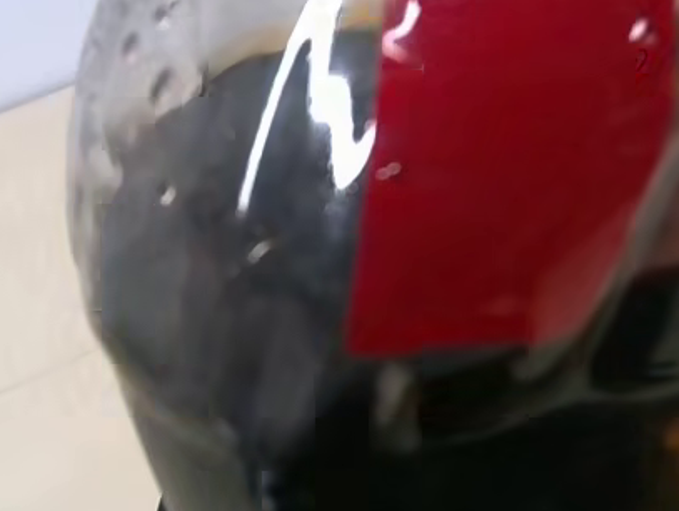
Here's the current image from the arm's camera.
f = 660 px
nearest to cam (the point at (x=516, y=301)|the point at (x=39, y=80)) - the point at (x=516, y=301)
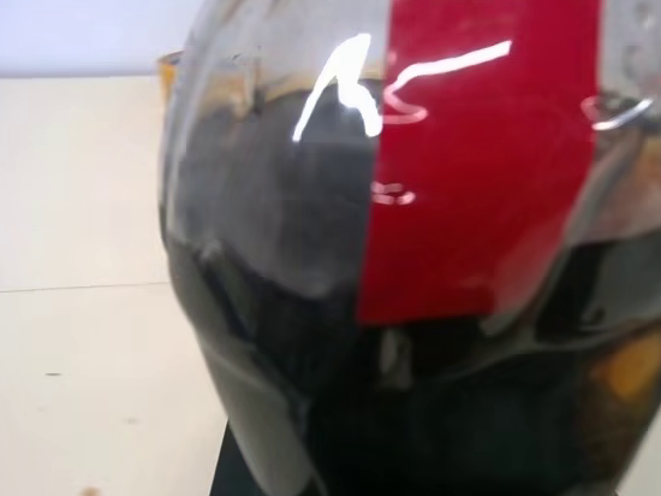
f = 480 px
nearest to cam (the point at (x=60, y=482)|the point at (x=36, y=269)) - the point at (x=60, y=482)
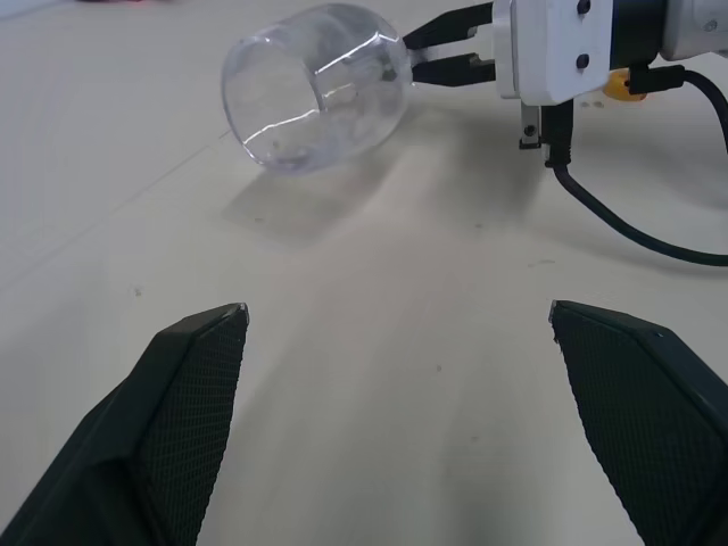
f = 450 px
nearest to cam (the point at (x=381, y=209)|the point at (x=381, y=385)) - the point at (x=381, y=385)
